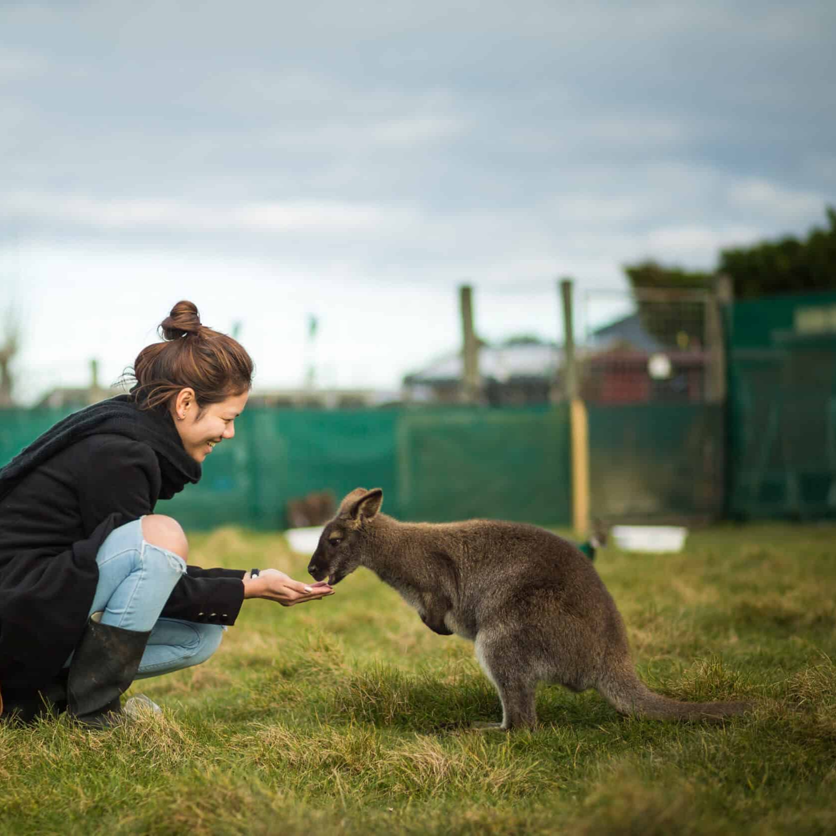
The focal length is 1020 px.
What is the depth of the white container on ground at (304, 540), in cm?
871.1
